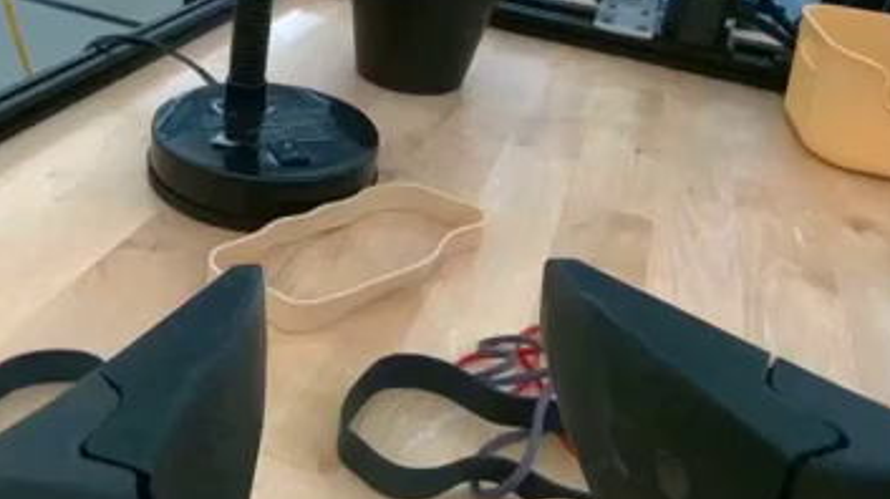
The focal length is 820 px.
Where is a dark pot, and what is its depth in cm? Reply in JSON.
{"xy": [422, 1], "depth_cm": 54.0}
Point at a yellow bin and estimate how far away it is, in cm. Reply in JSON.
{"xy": [876, 122], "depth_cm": 51.1}
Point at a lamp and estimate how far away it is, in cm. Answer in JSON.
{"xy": [263, 149], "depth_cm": 42.3}
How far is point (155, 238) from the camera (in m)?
0.392
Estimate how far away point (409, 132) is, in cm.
53.0
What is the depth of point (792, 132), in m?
0.596
